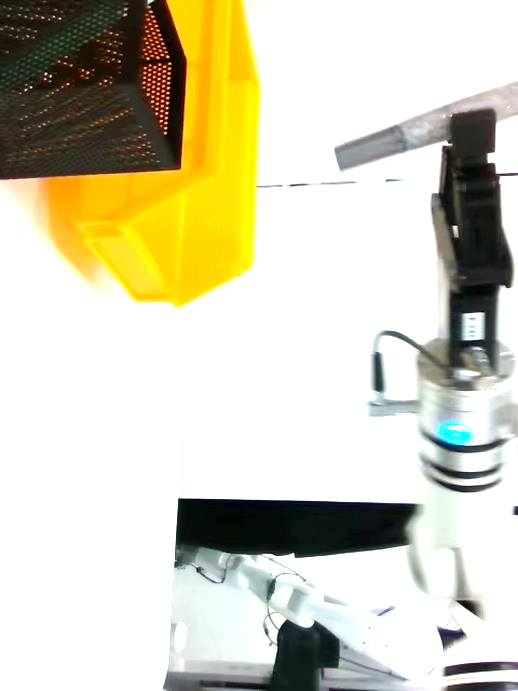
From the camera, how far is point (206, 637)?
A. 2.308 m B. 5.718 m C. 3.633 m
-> A.
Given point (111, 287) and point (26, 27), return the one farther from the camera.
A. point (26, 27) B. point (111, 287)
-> B.
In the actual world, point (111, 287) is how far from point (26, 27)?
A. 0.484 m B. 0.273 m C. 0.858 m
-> B.
